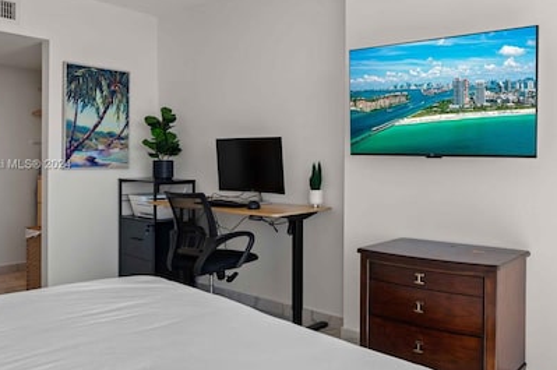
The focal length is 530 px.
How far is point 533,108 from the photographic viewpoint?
2.50m

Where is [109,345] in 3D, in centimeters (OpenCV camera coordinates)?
(-46, 44, 155)

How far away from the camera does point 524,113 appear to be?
8.32 feet

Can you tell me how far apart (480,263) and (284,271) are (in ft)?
6.60

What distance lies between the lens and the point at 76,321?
179 centimetres

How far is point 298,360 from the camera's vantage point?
4.49ft

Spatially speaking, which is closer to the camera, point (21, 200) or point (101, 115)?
point (101, 115)

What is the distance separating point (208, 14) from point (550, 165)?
3.26 m

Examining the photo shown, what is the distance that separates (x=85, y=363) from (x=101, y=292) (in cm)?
76

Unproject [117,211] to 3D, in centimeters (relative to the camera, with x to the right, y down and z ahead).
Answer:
(-144, 24, 505)

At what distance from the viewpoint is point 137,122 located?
5.16 m

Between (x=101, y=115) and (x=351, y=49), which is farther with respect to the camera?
(x=101, y=115)

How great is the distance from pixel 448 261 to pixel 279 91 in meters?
2.15

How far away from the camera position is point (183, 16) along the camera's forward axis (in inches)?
196

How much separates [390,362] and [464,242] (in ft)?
5.71

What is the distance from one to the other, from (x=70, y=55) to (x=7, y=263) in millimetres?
2672

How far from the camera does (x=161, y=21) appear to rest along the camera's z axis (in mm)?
5214

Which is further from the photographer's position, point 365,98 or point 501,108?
point 365,98

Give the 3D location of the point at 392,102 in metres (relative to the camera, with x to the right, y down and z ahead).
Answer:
(0.68, -0.49, 3.09)

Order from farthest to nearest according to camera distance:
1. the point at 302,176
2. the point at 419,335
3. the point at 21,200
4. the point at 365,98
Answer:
the point at 21,200, the point at 302,176, the point at 365,98, the point at 419,335

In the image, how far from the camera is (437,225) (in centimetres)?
303

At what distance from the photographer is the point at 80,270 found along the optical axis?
4.81 m

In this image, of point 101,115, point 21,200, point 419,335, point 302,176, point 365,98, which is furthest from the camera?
point 21,200
